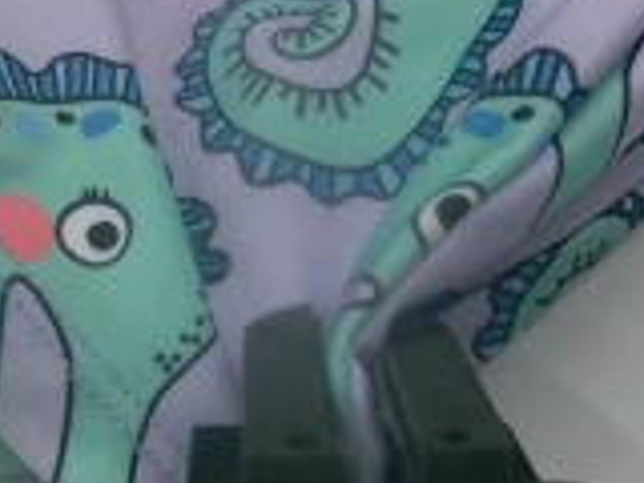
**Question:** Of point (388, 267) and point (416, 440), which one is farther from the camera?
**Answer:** point (388, 267)

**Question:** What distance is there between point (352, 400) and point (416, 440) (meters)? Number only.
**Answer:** 0.015

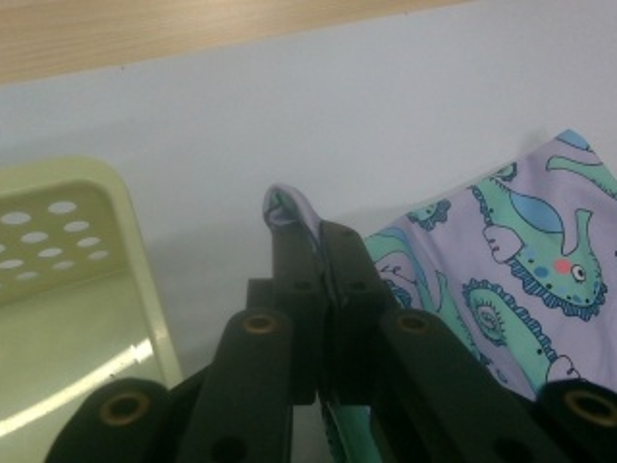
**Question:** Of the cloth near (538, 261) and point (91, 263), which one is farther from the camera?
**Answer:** cloth near (538, 261)

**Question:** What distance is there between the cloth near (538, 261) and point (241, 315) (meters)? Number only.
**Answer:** 0.220

